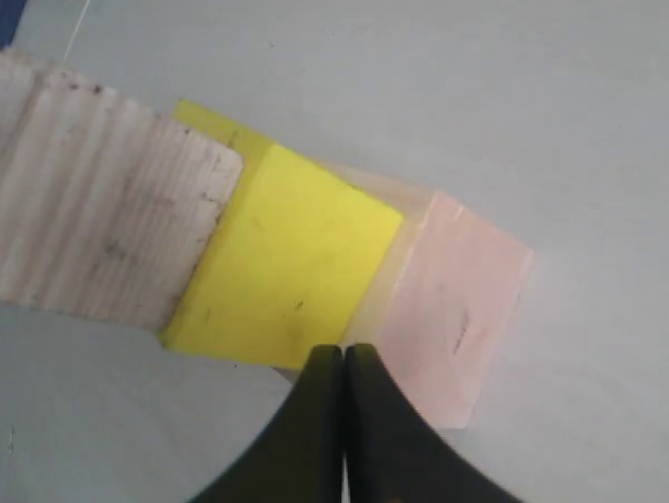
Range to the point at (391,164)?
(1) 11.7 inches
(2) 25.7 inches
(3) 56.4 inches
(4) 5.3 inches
1
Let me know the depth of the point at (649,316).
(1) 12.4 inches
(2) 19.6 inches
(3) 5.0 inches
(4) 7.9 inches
4
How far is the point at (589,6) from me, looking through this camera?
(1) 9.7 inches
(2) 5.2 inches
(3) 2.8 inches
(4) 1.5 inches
1
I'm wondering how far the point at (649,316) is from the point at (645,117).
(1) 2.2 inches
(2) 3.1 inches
2
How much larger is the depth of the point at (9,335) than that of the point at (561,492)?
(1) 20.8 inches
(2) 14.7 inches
2
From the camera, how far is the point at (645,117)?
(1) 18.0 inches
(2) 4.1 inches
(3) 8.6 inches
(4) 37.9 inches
3
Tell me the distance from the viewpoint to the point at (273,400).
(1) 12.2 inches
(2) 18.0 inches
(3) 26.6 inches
1
